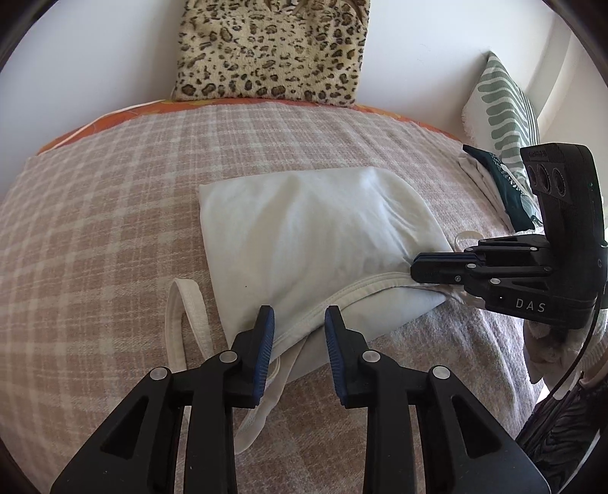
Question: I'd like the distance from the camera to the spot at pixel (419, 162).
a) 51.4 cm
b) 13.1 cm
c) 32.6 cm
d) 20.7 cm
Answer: c) 32.6 cm

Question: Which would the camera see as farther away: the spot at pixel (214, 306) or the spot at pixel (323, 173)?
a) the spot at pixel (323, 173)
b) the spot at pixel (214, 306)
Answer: a) the spot at pixel (323, 173)

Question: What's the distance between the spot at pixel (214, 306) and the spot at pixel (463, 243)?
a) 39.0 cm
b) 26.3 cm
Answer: b) 26.3 cm

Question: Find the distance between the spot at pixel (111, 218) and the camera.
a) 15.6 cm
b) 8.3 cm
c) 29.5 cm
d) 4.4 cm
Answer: a) 15.6 cm

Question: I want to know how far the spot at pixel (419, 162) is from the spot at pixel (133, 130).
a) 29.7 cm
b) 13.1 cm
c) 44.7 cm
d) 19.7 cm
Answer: c) 44.7 cm

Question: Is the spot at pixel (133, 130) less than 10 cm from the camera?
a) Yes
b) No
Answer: b) No

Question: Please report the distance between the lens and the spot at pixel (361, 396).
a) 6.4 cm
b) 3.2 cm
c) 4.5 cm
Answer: a) 6.4 cm

